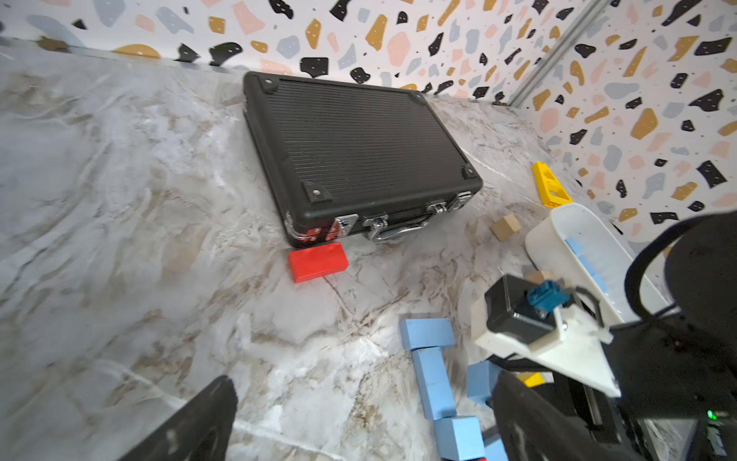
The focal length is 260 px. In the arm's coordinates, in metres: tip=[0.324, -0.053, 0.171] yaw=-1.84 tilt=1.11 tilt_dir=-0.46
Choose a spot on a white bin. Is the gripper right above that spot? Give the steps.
White bin: at (546, 235)
Spot straight below the gripper: (296, 411)
Offset right in the picture: about 0.357 m
Offset up in the picture: about 0.229 m
Picture right, in the arm's axes = (cos(yaw), sin(yaw)) = (cos(-1.84), sin(-1.84)) = (-0.266, -0.964)
Picture up, in the arm's axes = (-sin(yaw), cos(yaw)) = (0.964, -0.266)
Move = offset right * picture right + offset up * picture up = 0.357 * (-0.266, -0.964) + 0.229 * (0.964, -0.266) = (0.126, -0.405) m
Target = tip + move = (0.324, -0.053) + (0.126, -0.405) = (0.450, -0.458) m
Distance to move = sqrt(0.126^2 + (-0.405)^2) = 0.424 m
Lined up (within 0.02 m)? 0.424 >= 0.02, so no
